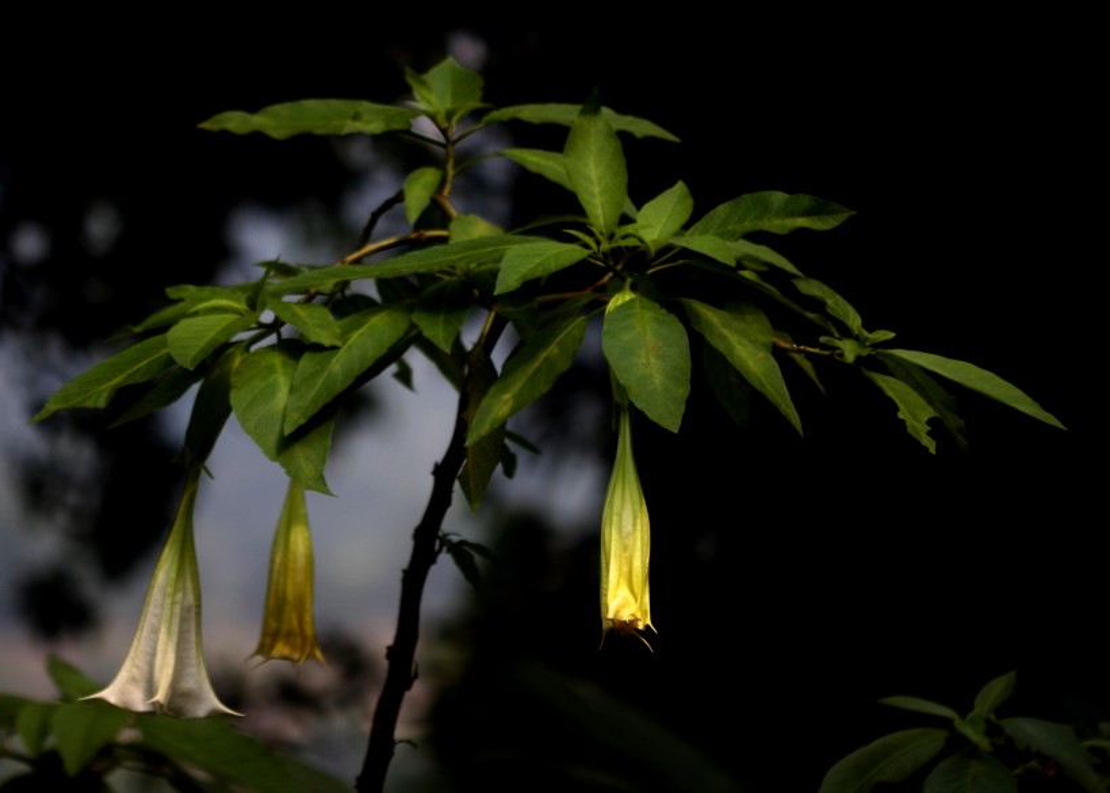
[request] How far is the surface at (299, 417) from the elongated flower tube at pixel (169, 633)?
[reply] approximately 30 centimeters
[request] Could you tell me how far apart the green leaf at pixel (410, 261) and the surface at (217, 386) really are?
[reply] approximately 23 centimeters
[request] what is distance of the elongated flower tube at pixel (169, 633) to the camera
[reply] approximately 180 centimeters
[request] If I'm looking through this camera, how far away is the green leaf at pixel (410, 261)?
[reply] approximately 170 centimeters
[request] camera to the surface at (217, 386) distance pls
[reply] approximately 176 centimeters
